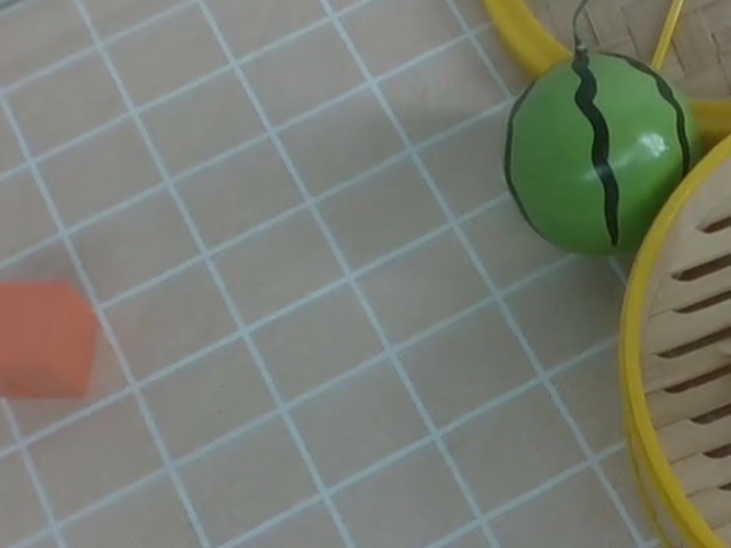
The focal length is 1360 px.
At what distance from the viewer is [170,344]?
0.571 metres

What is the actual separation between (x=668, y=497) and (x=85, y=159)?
0.310 m

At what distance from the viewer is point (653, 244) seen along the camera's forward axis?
1.561 ft

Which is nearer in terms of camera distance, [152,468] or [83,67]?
[152,468]

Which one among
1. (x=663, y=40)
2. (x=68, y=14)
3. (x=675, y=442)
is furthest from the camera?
(x=68, y=14)

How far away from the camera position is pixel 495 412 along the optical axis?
52.9 centimetres

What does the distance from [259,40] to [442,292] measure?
155 mm

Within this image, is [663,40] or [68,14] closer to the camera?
[663,40]

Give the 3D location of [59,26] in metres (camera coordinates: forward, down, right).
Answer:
(0.654, -0.111, -0.136)

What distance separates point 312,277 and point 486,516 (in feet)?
0.419

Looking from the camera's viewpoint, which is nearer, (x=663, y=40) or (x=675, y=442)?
(x=675, y=442)

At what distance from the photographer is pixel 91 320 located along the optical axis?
0.569 meters

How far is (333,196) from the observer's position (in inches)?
23.12

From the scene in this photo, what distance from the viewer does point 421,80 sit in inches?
23.79

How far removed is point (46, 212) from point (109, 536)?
0.494 ft

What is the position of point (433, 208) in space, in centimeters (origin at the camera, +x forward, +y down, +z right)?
(57.5, -2.8, 2.8)

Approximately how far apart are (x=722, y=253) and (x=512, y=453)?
111 millimetres

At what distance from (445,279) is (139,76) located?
6.89 inches

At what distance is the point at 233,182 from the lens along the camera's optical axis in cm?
60.0

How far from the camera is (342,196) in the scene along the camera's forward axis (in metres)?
0.586

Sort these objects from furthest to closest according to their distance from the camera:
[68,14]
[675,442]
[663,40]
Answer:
[68,14] > [663,40] > [675,442]

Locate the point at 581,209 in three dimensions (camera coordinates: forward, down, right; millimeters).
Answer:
(493, -24, 78)

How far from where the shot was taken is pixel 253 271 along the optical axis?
1.899 feet
